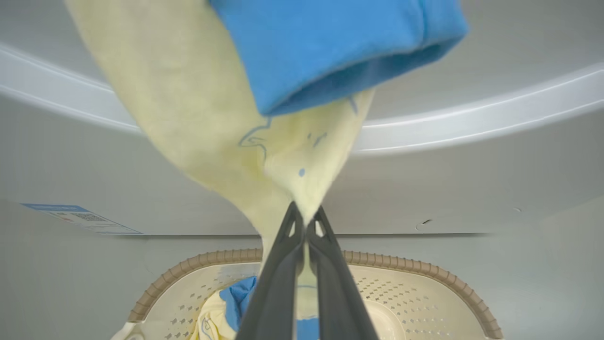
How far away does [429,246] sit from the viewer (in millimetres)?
293

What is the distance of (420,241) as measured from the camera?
297 mm

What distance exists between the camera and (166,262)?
0.956 feet

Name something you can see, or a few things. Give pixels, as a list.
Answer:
- blue label (80, 217)
- clothes (203, 122)
